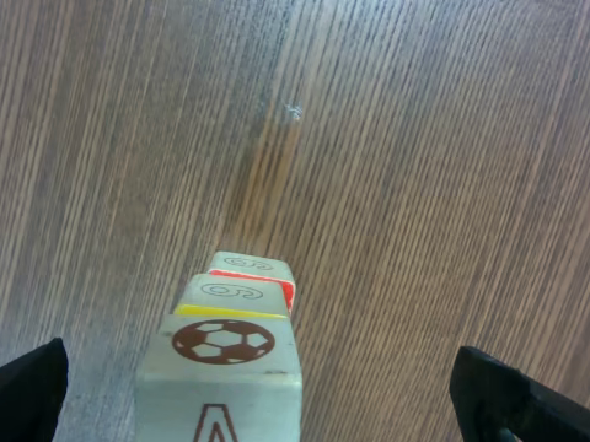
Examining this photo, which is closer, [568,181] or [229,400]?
[229,400]

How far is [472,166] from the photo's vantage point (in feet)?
0.53

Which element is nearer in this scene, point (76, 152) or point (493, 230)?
point (76, 152)

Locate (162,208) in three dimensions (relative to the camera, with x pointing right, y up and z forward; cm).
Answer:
(-5.2, 0.5, 15.1)

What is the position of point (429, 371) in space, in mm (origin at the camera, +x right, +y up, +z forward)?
(56, -63, 173)

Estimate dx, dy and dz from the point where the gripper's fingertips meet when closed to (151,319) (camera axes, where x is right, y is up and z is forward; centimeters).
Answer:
(-4.9, -0.6, 6.3)

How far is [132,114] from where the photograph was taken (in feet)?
0.48

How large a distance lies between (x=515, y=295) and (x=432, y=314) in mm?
36

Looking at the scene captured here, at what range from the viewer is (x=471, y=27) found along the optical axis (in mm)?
155

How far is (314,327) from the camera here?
0.17m

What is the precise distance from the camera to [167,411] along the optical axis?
74 mm

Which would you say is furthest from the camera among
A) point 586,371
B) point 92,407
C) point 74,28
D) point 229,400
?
point 586,371

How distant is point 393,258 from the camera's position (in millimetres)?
164

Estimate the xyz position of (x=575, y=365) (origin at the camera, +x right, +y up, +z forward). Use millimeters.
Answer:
(119, -62, 180)

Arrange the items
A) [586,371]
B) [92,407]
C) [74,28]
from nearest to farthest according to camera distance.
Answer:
[74,28] → [92,407] → [586,371]

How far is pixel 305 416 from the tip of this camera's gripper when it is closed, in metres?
0.09

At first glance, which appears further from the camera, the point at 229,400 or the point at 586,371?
the point at 586,371

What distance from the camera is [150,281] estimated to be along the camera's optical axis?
0.15 metres

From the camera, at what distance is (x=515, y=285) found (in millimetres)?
172

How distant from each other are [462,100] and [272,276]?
10.0 centimetres

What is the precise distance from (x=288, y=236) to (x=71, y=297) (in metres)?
0.09

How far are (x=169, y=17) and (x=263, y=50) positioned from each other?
1.45 inches

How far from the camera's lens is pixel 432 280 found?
6.59 inches

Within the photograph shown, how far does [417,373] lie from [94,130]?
0.537 ft

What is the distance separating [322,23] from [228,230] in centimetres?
8.5

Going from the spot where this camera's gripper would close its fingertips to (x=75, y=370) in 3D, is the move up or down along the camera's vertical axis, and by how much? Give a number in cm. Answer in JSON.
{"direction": "down", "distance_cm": 2.7}

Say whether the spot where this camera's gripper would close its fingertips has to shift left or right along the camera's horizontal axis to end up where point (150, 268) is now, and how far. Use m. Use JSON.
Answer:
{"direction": "left", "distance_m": 0.049}
